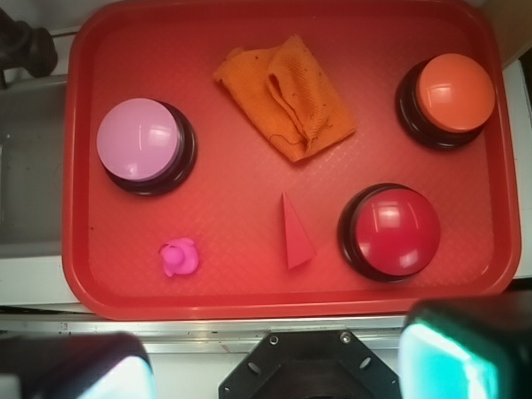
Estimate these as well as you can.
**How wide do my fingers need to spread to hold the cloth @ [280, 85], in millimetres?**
76

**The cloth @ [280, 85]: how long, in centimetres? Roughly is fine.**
11

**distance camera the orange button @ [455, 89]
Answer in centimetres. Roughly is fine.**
27

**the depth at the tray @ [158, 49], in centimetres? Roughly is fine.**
30

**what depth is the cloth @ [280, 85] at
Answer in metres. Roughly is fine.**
0.28

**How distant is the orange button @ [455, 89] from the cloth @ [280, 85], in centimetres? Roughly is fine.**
15

